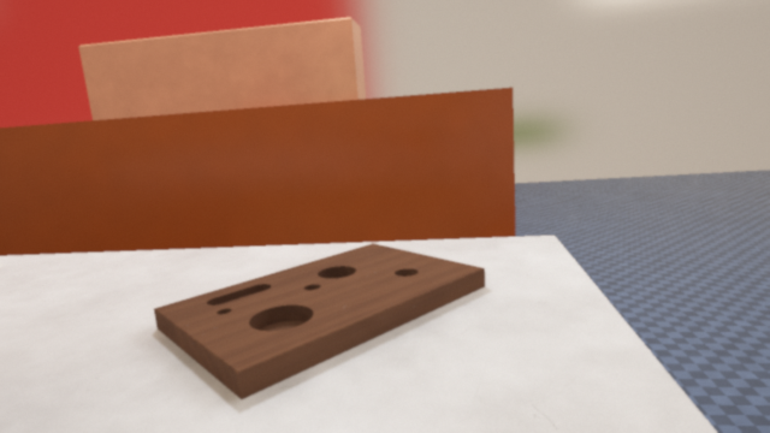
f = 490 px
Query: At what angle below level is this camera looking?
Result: 12 degrees
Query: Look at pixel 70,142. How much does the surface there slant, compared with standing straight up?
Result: 0 degrees
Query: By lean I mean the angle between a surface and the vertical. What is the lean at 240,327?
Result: 90 degrees
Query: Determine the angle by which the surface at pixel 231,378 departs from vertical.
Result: 1 degree
